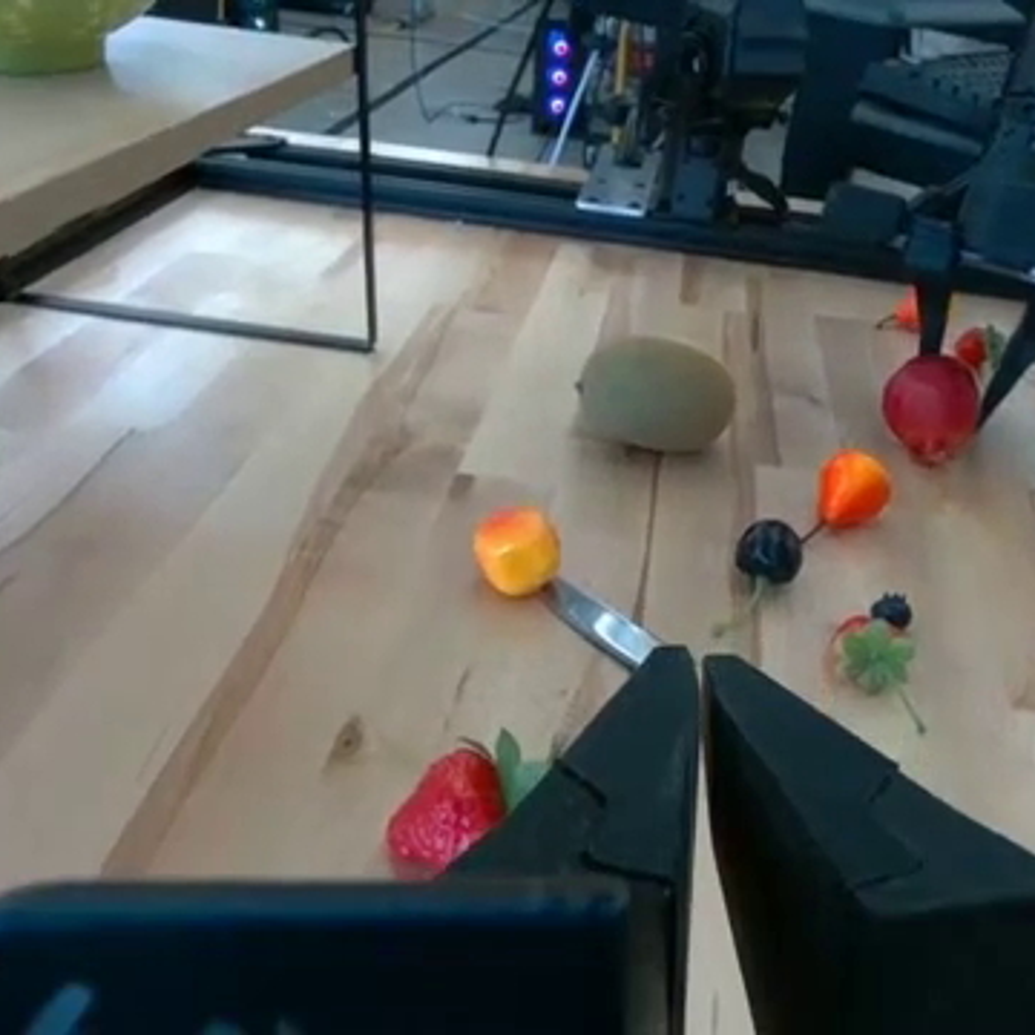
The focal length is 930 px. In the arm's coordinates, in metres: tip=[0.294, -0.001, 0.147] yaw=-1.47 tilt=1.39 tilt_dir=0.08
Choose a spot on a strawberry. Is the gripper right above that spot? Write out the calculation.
Strawberry: at (449, 815)
Where the gripper would land: below the picture
Offset right in the picture ≈ -0.039 m
Offset up in the picture ≈ 0.083 m
Picture right, in the arm's axes = (cos(yaw), sin(yaw)) = (cos(-1.47), sin(-1.47)) = (0.101, -0.995)
Picture up, in the arm's axes = (-sin(yaw), cos(yaw)) = (0.995, 0.101)
Move = offset right · picture right + offset up · picture up = -0.039 · (0.101, -0.995) + 0.083 · (0.995, 0.101) = (0.079, 0.047) m
Goal = tip + move = (0.294, -0.001) + (0.079, 0.047) = (0.373, 0.046) m
Distance to move = √(0.079² + 0.047²) = 0.092 m
Lined up (within 0.02 m)? 0.092 ≥ 0.02, so no
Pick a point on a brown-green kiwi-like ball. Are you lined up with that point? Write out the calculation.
Brown-green kiwi-like ball: at (654, 386)
Where the gripper would land: below the picture
Offset right in the picture ≈ 0.017 m
Offset up in the picture ≈ 0.307 m
Picture right, in the arm's axes = (cos(yaw), sin(yaw)) = (cos(-1.47), sin(-1.47)) = (0.101, -0.995)
Picture up, in the arm's axes = (-sin(yaw), cos(yaw)) = (0.995, 0.101)
Move = offset right · picture right + offset up · picture up = 0.017 · (0.101, -0.995) + 0.307 · (0.995, 0.101) = (0.307, 0.014) m
Goal = tip + move = (0.294, -0.001) + (0.307, 0.014) = (0.601, 0.013) m
Distance to move = √(0.307² + 0.014²) = 0.307 m
Lined up (within 0.02 m)? 0.307 ≥ 0.02, so no
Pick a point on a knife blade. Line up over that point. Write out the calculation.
Knife blade: at (610, 631)
Where the gripper would land: below the picture
Offset right in the picture ≈ 0.003 m
Offset up in the picture ≈ 0.181 m
Picture right, in the arm's axes = (cos(yaw), sin(yaw)) = (cos(-1.47), sin(-1.47)) = (0.101, -0.995)
Picture up, in the arm's axes = (-sin(yaw), cos(yaw)) = (0.995, 0.101)
Move = offset right · picture right + offset up · picture up = 0.003 · (0.101, -0.995) + 0.181 · (0.995, 0.101) = (0.180, 0.015) m
Goal = tip + move = (0.294, -0.001) + (0.180, 0.015) = (0.474, 0.014) m
Distance to move = √(0.180² + 0.015²) = 0.181 m
Lined up before moving (within 0.02 m)? 0.181 ≥ 0.02, so no
